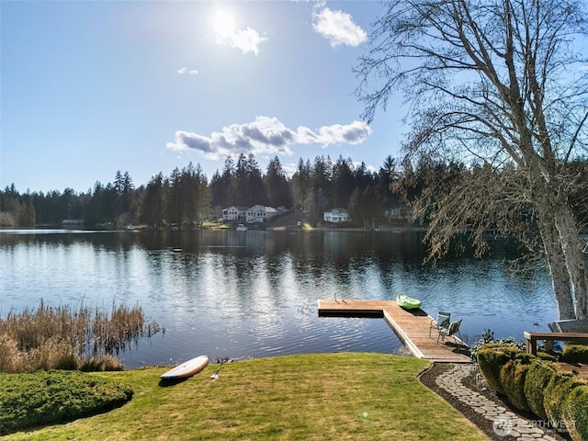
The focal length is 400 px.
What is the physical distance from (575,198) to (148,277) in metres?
27.6

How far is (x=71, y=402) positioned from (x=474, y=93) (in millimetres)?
10589

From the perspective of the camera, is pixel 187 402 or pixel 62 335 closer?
pixel 187 402

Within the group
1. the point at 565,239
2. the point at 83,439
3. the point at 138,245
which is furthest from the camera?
the point at 138,245

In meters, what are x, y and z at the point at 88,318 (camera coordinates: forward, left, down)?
(16.47, 8.44, 4.02)

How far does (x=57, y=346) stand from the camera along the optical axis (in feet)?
39.8

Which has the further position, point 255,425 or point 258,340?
point 258,340

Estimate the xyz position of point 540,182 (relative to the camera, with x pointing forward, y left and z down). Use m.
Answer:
(9.14, -5.62, -0.87)

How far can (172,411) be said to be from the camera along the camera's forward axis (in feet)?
22.0

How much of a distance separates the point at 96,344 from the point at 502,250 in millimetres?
47089

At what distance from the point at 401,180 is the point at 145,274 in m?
27.1

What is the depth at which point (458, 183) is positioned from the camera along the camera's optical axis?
10445mm

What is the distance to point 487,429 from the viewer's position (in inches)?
216

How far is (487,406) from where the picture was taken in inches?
249

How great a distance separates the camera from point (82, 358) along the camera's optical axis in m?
12.0

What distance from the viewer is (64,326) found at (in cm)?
1484

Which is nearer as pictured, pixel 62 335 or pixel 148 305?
pixel 62 335

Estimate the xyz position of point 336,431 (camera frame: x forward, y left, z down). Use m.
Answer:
(5.54, -0.59, 2.91)

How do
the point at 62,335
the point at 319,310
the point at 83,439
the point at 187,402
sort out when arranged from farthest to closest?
the point at 319,310, the point at 62,335, the point at 187,402, the point at 83,439

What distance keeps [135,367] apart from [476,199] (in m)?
11.1

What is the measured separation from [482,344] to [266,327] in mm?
10458

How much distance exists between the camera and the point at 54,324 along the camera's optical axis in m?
14.6

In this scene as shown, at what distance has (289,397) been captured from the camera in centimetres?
714
